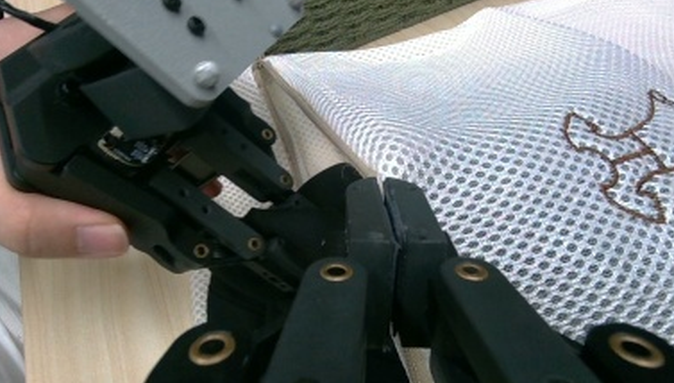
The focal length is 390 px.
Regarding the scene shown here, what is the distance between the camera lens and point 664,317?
110 mm

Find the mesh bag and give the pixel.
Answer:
(505,106)

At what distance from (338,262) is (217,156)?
10.4 centimetres

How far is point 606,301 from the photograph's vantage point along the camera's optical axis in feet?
0.381

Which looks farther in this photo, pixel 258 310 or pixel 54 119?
pixel 258 310

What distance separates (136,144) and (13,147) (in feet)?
0.120

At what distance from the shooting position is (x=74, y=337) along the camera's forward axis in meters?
0.231

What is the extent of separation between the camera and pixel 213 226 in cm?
14.2

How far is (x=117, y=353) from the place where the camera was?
0.735ft

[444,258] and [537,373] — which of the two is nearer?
[537,373]

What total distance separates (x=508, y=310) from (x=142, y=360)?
22.3cm

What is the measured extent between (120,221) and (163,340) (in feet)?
0.408

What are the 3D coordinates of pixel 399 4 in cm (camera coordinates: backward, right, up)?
(-31.2, 5.1, 15.2)

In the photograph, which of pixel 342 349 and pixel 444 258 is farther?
pixel 444 258

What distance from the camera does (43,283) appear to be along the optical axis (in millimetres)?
251

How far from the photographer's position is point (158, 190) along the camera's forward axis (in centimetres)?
13.3

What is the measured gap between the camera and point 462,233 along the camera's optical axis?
5.56 inches

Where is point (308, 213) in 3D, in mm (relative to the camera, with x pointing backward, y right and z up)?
(-169, -12, -10)
